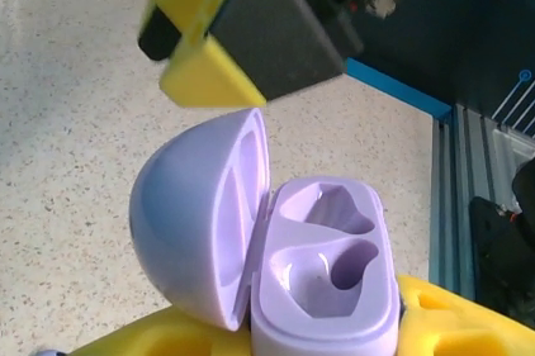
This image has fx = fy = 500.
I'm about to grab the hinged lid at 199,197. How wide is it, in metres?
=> 0.020 metres
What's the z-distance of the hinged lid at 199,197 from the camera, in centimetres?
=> 6.3 centimetres
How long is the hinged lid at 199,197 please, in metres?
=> 0.029 metres
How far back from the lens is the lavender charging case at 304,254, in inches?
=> 2.8 inches
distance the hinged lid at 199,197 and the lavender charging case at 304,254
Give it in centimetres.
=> 1.8 centimetres
